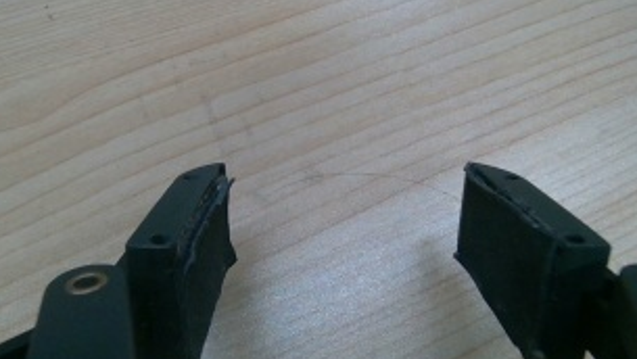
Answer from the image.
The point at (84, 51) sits 15 cm from the camera.
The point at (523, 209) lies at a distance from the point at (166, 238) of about 6 cm.
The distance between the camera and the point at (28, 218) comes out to 12 cm.
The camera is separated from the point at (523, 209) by 8 cm.
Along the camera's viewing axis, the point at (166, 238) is 7 cm out.
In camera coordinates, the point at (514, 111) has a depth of 14 cm.
